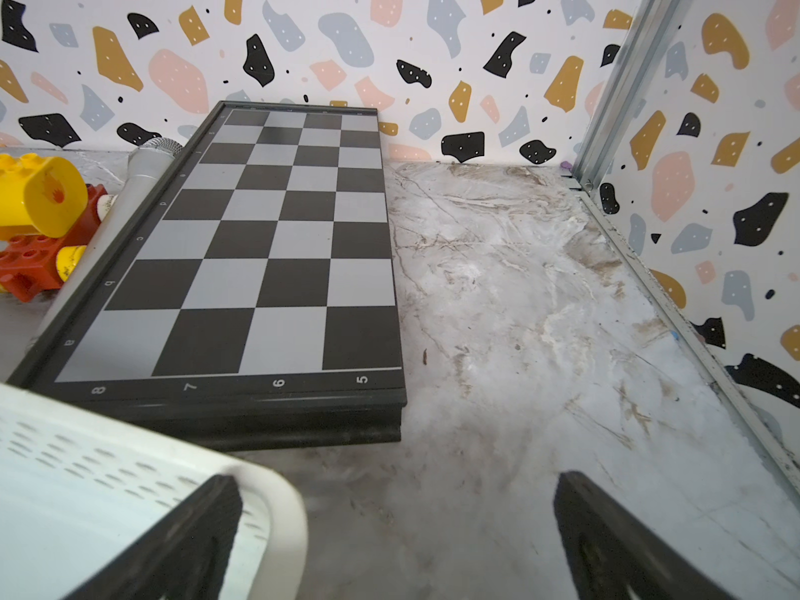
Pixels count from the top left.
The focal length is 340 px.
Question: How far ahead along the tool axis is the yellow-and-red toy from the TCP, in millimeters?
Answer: 146 mm

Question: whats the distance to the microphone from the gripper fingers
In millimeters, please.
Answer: 305 mm

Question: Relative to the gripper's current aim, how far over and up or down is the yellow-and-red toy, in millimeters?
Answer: Left by 235 mm / up by 35 mm

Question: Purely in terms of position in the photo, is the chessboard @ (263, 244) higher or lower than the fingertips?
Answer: Higher

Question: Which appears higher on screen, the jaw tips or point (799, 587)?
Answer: The jaw tips

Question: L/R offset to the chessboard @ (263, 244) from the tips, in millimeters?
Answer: Left by 92 mm

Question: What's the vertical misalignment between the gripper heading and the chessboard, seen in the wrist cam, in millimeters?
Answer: Up by 18 mm

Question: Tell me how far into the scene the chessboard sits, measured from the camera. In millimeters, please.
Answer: 225 mm

